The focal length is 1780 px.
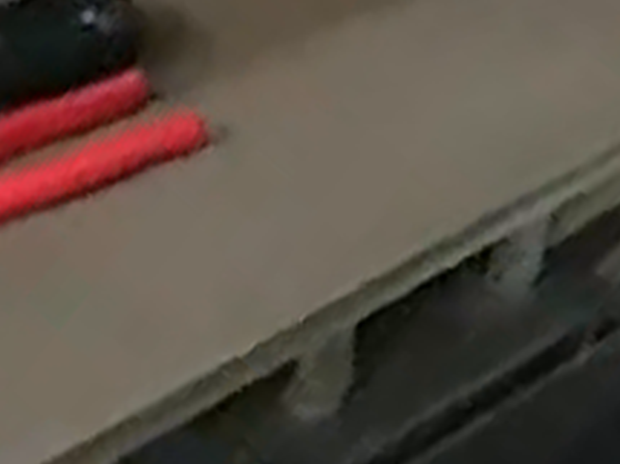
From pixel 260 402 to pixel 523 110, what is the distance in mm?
149

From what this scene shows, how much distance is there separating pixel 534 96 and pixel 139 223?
0.167 meters

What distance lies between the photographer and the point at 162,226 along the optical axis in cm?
62.3

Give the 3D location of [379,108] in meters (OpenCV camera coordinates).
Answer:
(0.026, -0.047, 0.688)

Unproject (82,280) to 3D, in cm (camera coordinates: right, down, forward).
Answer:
(-7.7, 1.6, 59.8)

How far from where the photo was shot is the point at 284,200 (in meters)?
0.634

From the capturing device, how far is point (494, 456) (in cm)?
75.3

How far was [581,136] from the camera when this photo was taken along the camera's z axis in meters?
0.678

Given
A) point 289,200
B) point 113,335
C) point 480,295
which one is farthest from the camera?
point 480,295

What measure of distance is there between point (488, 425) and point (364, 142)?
12.7 cm

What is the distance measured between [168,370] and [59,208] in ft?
0.339

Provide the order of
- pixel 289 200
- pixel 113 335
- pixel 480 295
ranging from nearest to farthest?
pixel 113 335
pixel 289 200
pixel 480 295

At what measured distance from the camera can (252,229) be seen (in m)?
0.618

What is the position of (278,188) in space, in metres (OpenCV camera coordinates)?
(-0.012, -0.016, 0.642)

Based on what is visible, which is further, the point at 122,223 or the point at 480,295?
the point at 480,295

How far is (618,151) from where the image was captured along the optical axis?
68.5 centimetres

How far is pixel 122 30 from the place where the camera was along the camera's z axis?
0.730m

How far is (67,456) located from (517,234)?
0.760ft

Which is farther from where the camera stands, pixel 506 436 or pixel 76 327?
pixel 506 436

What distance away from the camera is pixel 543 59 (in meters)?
0.717

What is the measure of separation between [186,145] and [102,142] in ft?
0.104

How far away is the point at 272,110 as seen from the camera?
27.30 inches

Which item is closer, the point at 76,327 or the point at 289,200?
the point at 76,327
